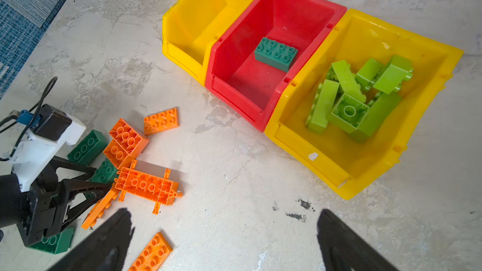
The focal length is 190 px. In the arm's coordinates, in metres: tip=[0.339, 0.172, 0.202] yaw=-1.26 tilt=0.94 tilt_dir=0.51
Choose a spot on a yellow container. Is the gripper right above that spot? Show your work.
Yellow container: pixel (337, 154)
Spot straight below the gripper: (257, 217)
Gap right in the picture ≈ 0.113 m
Gap up in the picture ≈ 0.070 m
Picture right, in the arm's axes = (cos(yaw), sin(yaw)) = (cos(-1.26), sin(-1.26)) = (0.306, -0.952)
Picture up, in the arm's axes = (-sin(yaw), cos(yaw)) = (0.952, 0.306)
Move = gap right · picture right + gap up · picture up = 0.113 · (0.306, -0.952) + 0.070 · (0.952, 0.306) = (0.101, -0.086) m
Goal = tip + move = (0.339, 0.172) + (0.101, -0.086) = (0.440, 0.086) m
Distance to move = √(0.101² + (-0.086)²) = 0.133 m
Lined up (within 0.02 m)? 0.133 ≥ 0.02, so no
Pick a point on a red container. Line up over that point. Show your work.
Red container: pixel (278, 8)
Spot straight below the gripper: (257, 217)
Gap right in the picture ≈ 0.063 m
Gap up in the picture ≈ 0.287 m
Picture right, in the arm's axes = (cos(yaw), sin(yaw)) = (cos(-1.26), sin(-1.26)) = (0.306, -0.952)
Picture up, in the arm's axes = (-sin(yaw), cos(yaw)) = (0.952, 0.306)
Move = gap right · picture right + gap up · picture up = 0.063 · (0.306, -0.952) + 0.287 · (0.952, 0.306) = (0.293, 0.028) m
Goal = tip + move = (0.339, 0.172) + (0.293, 0.028) = (0.632, 0.200) m
Distance to move = √(0.293² + 0.028²) = 0.294 m
Lined up to begin with (within 0.02 m)? 0.294 ≥ 0.02, so no
